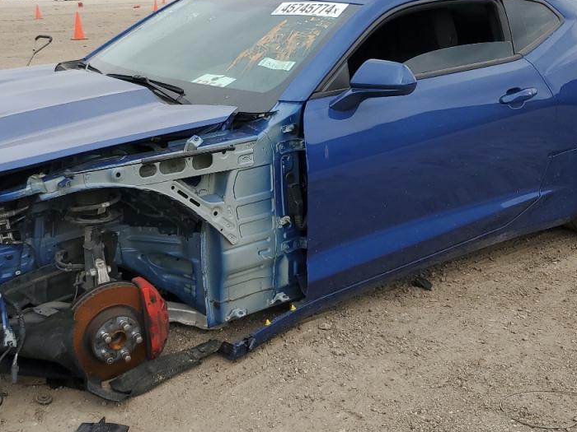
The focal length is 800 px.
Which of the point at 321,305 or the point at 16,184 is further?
the point at 321,305

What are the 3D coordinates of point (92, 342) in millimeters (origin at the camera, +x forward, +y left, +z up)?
(3095, 763, -494)

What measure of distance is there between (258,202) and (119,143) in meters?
0.69

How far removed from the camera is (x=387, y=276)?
3.86 metres

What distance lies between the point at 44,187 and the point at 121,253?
0.71 metres

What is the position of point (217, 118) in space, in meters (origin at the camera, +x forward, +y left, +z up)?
(3.20, 0.29, 0.39)

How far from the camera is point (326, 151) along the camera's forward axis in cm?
334

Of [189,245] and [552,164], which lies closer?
[189,245]

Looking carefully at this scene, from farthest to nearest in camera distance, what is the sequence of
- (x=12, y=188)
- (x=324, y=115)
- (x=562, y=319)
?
(x=562, y=319)
(x=324, y=115)
(x=12, y=188)

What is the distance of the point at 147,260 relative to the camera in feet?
11.5

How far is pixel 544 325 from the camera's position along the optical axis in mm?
3934

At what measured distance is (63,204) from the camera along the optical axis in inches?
122

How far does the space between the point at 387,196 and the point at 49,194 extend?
151 centimetres

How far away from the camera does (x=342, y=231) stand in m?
3.52

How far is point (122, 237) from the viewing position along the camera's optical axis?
342cm

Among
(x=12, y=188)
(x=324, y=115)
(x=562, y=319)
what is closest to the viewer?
(x=12, y=188)

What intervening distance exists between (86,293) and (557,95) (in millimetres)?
2623

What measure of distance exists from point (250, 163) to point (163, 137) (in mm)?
380

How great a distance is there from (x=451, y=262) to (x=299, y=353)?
1.47 meters

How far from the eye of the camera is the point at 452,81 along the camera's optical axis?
12.6 ft

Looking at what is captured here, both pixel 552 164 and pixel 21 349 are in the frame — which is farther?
pixel 552 164

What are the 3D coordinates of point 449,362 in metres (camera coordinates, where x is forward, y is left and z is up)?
(3.56, -0.70, -0.64)

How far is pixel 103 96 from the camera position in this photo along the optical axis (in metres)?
3.37
